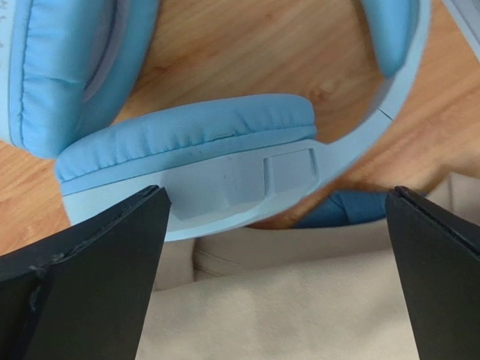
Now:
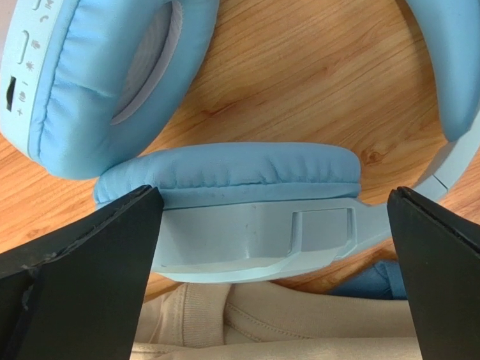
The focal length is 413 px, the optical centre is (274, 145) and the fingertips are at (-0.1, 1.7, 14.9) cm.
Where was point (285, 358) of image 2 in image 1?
[252, 284]
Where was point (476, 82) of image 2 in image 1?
[406, 21]
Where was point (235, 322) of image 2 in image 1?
[203, 265]
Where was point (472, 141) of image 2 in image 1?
[408, 74]
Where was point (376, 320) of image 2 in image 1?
[335, 244]
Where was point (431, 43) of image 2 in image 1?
out of view
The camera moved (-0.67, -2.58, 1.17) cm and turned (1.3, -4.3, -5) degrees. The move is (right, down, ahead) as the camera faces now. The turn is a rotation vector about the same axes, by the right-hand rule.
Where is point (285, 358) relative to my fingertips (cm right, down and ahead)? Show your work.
Match in image 1: (252, 284)
Lens distortion: small
Corrected for the turn = (252, 284) rotated by (-1.3, 4.3, 5) degrees = (270, 293)
Parallax in y = 293 - 358 = -65 px
Pixels from centre = 293 - 145 = 148 px
Depth = (focal length * move down - pixels from centre * move ahead) / parallax = (413 * (-2.58) - 148 * 1.17) / (-65) = (-1065.54 - 173.16) / (-65) = -1238.7 / (-65) = 19.1 cm
Right of the camera = (x - centre x) * depth / focal length = (285 - 274) * 19.1 / 413 = 0.5 cm
Down from the camera = (y - centre y) * depth / focal length = (358 - 145) * 19.1 / 413 = 9.9 cm
Offset = (right, down, depth) - fingertips = (0.5, 9.9, 19.1) - (-0.1, 1.7, 14.9) = (0.6, 8.2, 4.2) cm
Would the fingertips close on that exact spot? no
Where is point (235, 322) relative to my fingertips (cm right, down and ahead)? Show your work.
Match in image 1: (203, 265)
Lens distortion: small
Corrected for the turn = (203, 265) rotated by (-1.3, 4.3, 5) degrees = (224, 269)
Parallax in y = 269 - 322 = -53 px
Pixels from centre = 269 - 145 = 124 px
Depth = (focal length * move down - pixels from centre * move ahead) / parallax = (413 * (-2.58) - 124 * 1.17) / (-53) = (-1065.54 - 145.08) / (-53) = -1210.62 / (-53) = 22.8 cm
Right of the camera = (x - centre x) * depth / focal length = (235 - 274) * 22.8 / 413 = -2.2 cm
Down from the camera = (y - centre y) * depth / focal length = (322 - 145) * 22.8 / 413 = 9.8 cm
Offset = (right, down, depth) - fingertips = (-2.2, 9.8, 22.8) - (-0.1, 1.7, 14.9) = (-2.1, 8.1, 7.9) cm
Would the fingertips close on that exact spot? no
